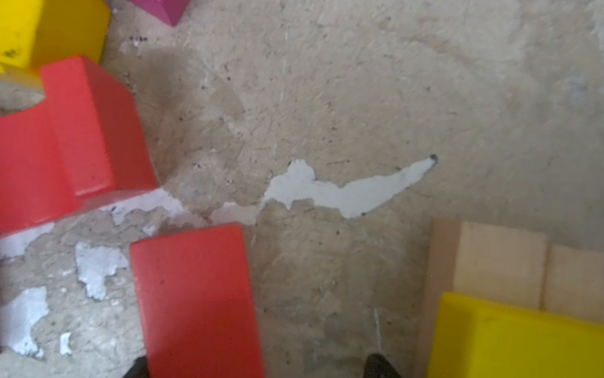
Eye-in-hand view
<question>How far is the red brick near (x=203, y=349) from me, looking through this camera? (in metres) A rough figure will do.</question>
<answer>I'd estimate 0.08 metres.</answer>
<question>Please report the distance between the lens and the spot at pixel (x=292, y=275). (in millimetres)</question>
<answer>101 millimetres.</answer>
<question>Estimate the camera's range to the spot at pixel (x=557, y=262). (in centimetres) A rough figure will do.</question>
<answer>Close to 10 centimetres.</answer>
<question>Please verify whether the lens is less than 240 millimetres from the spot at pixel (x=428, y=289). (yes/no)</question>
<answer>yes</answer>
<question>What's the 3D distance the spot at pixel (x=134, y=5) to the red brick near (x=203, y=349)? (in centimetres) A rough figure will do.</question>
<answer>The distance is about 10 centimetres.</answer>
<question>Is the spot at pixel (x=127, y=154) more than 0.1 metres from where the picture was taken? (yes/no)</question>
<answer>no</answer>
